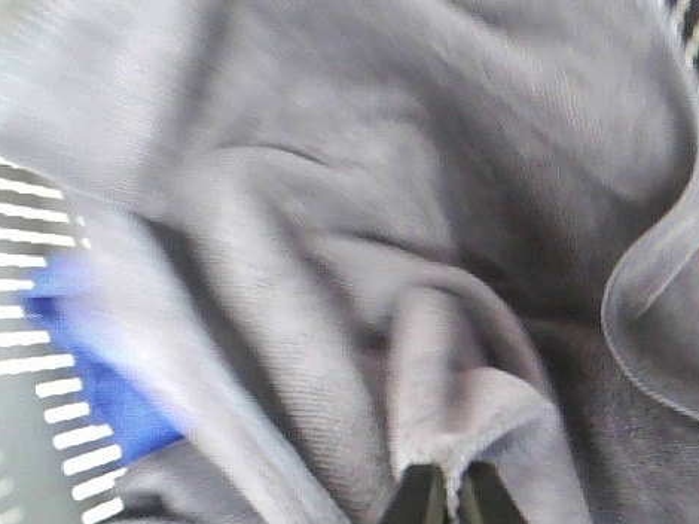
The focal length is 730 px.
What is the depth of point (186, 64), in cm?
24.8
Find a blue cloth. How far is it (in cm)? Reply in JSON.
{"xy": [142, 427], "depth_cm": 28.5}
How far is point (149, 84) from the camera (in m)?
0.245
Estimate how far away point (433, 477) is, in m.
0.110
